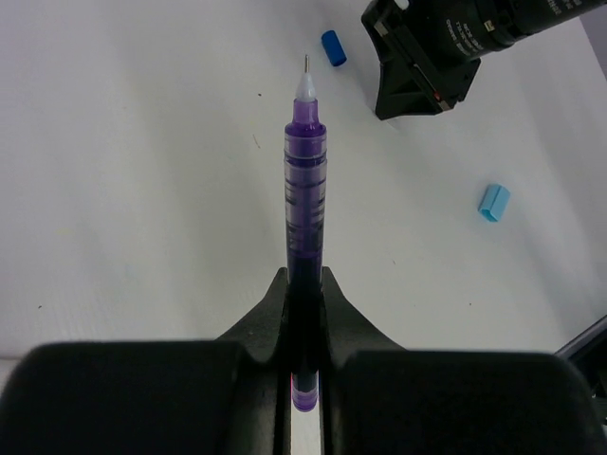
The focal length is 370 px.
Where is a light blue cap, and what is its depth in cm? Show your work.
Location: (491, 208)
Edge pixels: (483, 198), (505, 207)
Apparent span = √((505 − 483)² + (207 − 198)²) = 24 px
Actual span ≈ 2.5 cm
Depth = focal length × actual span ÷ apparent span = 370 × 2.5 ÷ 24 = 38.5 cm
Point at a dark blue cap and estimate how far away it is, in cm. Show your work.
Location: (332, 45)
Edge pixels: (326, 32), (340, 64)
Apparent span = √((340 − 326)² + (64 − 32)²) = 35 px
Actual span ≈ 3.4 cm
Depth = focal length × actual span ÷ apparent span = 370 × 3.4 ÷ 35 = 35.9 cm
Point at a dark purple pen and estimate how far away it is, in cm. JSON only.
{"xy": [304, 133], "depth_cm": 8.0}
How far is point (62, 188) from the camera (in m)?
0.257
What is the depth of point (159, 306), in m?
0.266
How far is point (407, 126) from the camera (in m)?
0.390
